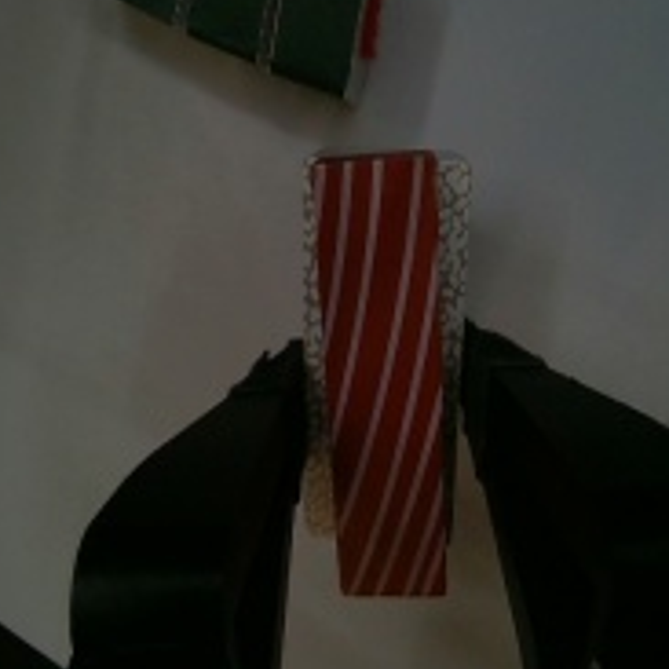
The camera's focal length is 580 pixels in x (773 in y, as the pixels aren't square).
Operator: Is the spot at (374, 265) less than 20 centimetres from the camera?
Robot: yes
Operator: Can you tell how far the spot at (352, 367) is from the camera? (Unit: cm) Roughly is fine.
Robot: Approximately 12 centimetres.
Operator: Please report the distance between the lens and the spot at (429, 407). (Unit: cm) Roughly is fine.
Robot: Roughly 12 centimetres.
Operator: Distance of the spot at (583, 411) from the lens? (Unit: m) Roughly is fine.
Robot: It's roughly 0.10 metres from the lens.
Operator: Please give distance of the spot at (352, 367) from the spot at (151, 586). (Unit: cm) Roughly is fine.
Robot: roughly 6 centimetres
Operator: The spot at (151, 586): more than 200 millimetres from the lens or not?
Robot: no
